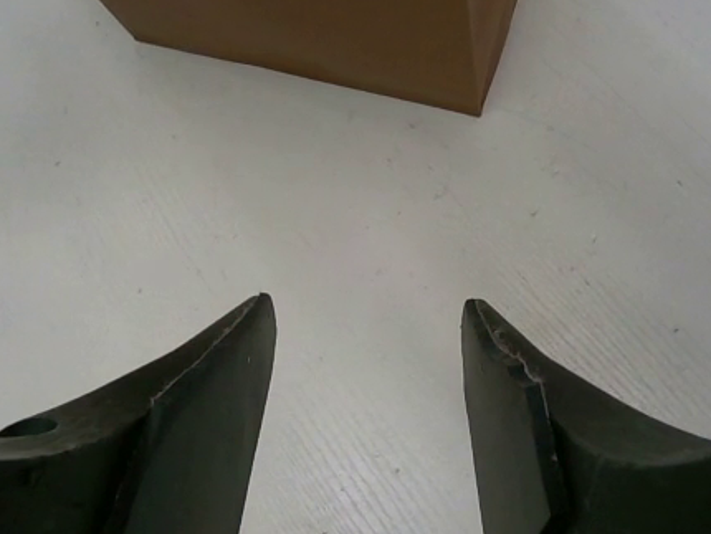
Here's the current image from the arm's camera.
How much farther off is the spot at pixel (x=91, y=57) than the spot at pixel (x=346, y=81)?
About 5.3 centimetres further away.
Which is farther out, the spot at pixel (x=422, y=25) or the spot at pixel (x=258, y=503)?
The spot at pixel (x=258, y=503) lies farther out.
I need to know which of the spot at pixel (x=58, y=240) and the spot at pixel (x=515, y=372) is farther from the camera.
The spot at pixel (x=58, y=240) is farther.
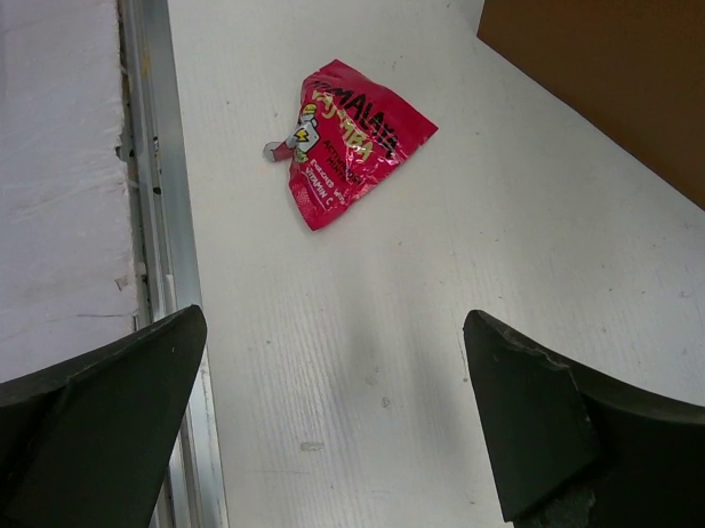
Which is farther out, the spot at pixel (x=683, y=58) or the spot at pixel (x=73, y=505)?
The spot at pixel (x=683, y=58) lies farther out.
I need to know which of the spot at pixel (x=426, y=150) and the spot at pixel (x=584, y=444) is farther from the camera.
The spot at pixel (x=426, y=150) is farther.
